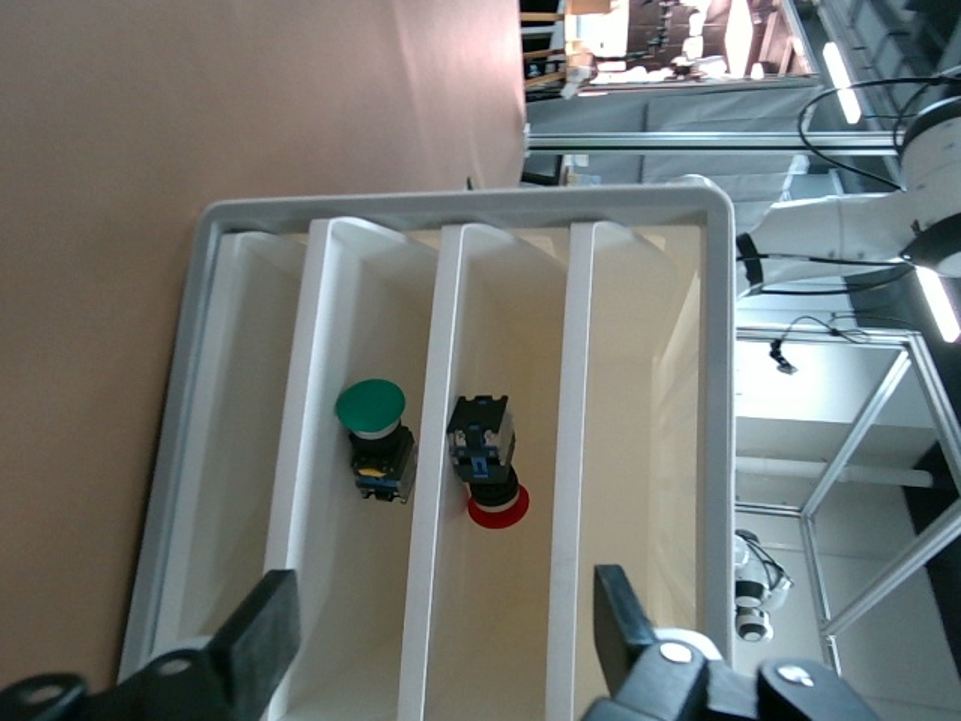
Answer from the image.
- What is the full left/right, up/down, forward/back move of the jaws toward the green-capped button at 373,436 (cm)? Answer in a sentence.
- I can touch the green-capped button at 373,436 with my fingertips by moving 5.2 centimeters to the left, 1.0 centimeters up and 15.8 centimeters forward.
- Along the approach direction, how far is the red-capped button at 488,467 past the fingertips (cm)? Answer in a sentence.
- Only counting the approach direction, the red-capped button at 488,467 is forward of the fingertip plane by 15.5 centimeters.
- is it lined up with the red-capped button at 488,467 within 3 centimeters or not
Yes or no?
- Yes.
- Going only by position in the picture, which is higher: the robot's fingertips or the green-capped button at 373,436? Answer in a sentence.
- The green-capped button at 373,436 is higher in the picture.
